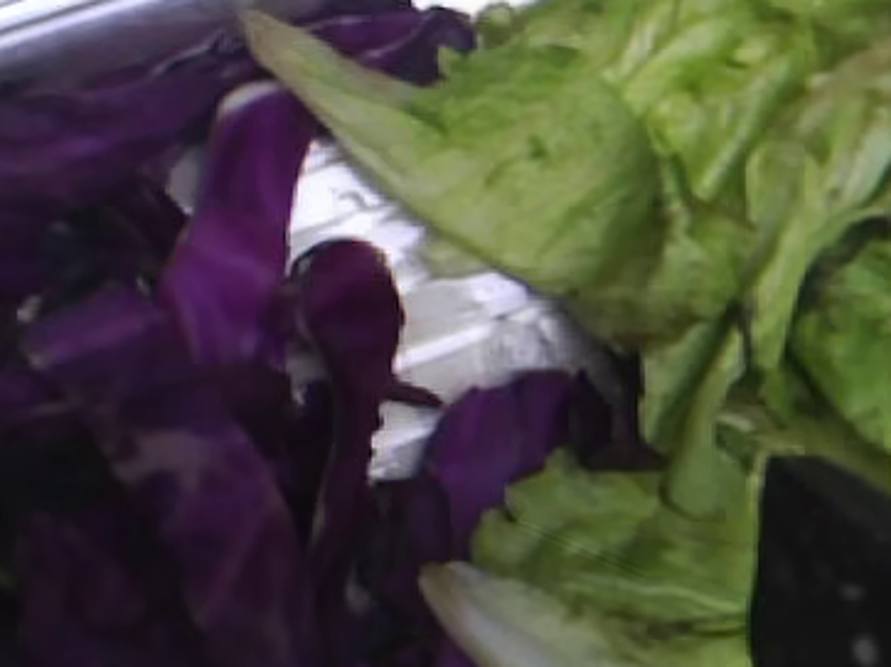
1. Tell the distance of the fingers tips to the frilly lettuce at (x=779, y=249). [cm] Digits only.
7.8
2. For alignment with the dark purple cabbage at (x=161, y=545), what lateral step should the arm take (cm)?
2.3 to the left
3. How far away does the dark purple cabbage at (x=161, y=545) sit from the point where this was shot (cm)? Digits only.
15.3
